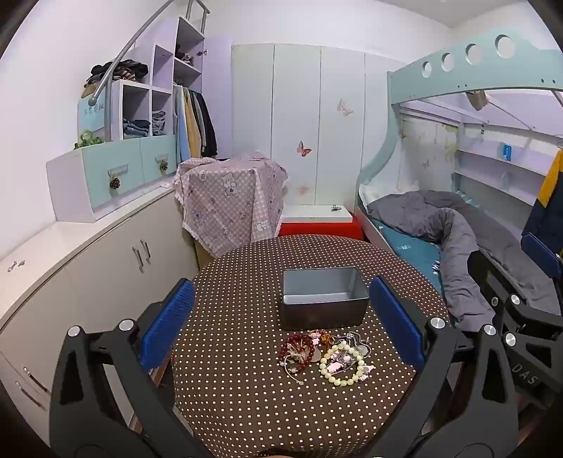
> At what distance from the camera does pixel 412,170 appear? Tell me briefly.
It's roughly 68.1 inches from the lens.
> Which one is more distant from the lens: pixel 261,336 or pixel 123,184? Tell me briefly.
My answer is pixel 123,184.
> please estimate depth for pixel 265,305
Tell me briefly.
Around 15.3 inches.
